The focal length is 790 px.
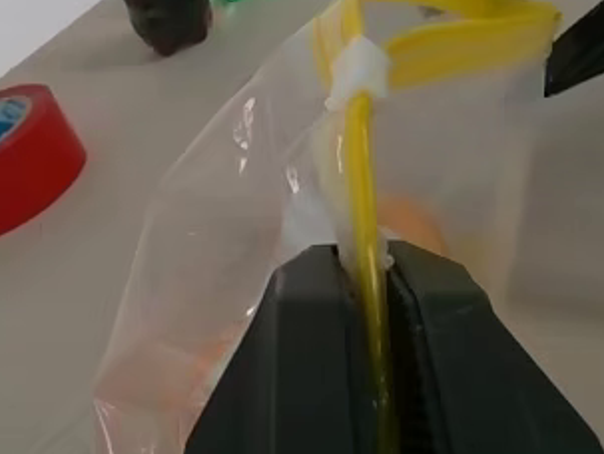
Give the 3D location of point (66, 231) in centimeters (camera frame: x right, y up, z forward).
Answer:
(-13.3, -0.3, 44.1)

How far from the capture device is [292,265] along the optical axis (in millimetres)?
85

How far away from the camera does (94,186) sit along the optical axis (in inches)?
18.71

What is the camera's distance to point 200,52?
57.8cm

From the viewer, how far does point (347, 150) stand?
3.73 inches

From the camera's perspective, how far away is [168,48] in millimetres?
599

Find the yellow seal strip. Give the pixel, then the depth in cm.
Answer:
[365, 224], 9.1 cm

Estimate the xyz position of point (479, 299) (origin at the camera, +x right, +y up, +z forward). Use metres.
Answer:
(0.017, -0.007, 0.078)

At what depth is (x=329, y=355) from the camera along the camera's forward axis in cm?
7.1

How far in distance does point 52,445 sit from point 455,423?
0.884 feet

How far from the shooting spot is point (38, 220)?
1.523 feet

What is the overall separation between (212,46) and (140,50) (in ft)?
0.278

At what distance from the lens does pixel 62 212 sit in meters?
0.464

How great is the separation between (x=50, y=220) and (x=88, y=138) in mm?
92
